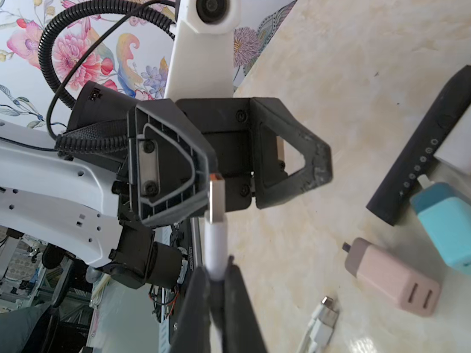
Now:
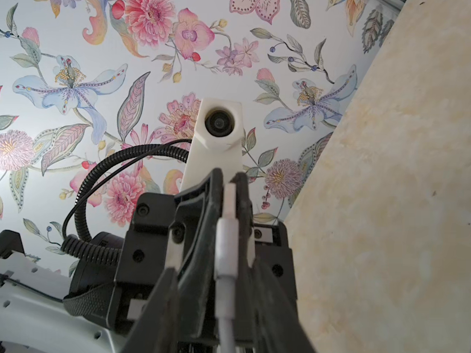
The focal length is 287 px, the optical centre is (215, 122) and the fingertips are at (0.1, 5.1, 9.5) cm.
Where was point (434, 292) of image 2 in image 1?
[354, 156]
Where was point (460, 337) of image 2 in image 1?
[364, 189]
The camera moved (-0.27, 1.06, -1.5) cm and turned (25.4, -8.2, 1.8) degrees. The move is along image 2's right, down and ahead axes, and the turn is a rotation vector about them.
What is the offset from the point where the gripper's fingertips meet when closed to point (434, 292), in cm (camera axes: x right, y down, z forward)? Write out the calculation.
Match in image 1: (354, 156)
Lens distortion: small, but non-square pixels can throw off triangulation
Depth by eye ~ 25.2 cm
Right of the camera ~ 19.3 cm
Down from the camera ~ 14.0 cm
From the fingertips = (right, down, depth) - fingertips = (19.3, 14.0, 25.2) - (0.1, 5.1, 9.5) = (19.2, 8.9, 15.7) cm
If I closed now, would that point be between the fingertips? no
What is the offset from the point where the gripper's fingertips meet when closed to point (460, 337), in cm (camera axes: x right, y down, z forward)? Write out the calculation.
Match in image 1: (364, 189)
Lens distortion: small, but non-square pixels can throw off triangulation
Depth by eye ~ 21.9 cm
Right of the camera ~ 18.7 cm
Down from the camera ~ 15.4 cm
From the fingertips = (right, down, depth) - fingertips = (18.7, 15.4, 21.9) - (0.1, 5.1, 9.5) = (18.6, 10.3, 12.4) cm
If I closed now, would that point be between the fingertips? no
